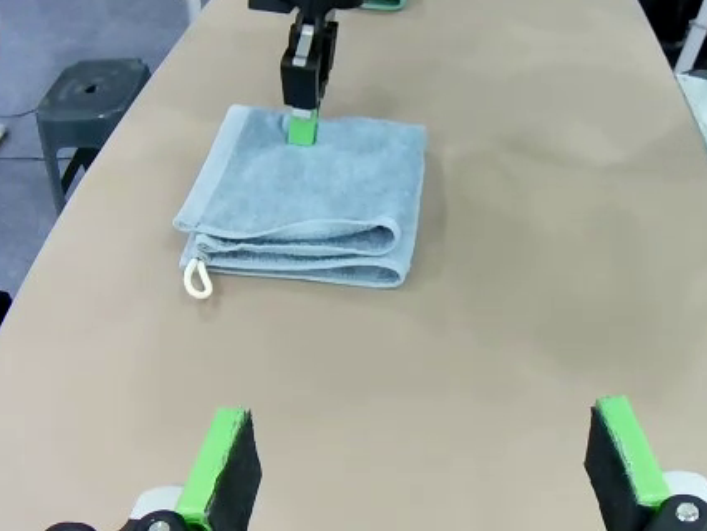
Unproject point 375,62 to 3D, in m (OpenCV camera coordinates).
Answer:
(0.021, -0.220, 0.629)

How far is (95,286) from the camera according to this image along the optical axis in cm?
43.3

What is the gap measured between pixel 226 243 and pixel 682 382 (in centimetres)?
35.1

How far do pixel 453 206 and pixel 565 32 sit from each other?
374 millimetres

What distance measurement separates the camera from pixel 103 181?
0.505 m

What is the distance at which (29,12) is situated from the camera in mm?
2584

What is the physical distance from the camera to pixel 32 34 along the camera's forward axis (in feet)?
7.966

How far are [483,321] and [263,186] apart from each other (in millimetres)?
204

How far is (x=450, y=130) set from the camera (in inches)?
21.83

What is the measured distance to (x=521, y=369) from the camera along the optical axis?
15.51 inches

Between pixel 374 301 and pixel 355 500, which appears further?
pixel 374 301

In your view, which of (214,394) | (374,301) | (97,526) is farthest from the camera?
(374,301)

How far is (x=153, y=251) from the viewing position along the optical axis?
455 mm

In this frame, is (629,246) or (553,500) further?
(629,246)

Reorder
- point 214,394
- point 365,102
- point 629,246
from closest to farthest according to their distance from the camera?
point 214,394
point 629,246
point 365,102

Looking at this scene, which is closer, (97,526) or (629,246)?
(97,526)

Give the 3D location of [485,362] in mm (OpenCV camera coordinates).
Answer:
(88, 66, 398)

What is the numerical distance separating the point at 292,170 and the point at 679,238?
34.1cm

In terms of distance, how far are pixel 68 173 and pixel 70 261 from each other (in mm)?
1225

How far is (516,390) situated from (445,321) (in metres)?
0.071

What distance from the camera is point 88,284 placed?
1.425ft

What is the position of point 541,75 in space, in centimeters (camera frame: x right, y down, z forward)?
(20.7, -21.3, 62.6)

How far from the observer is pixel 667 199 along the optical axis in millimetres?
505
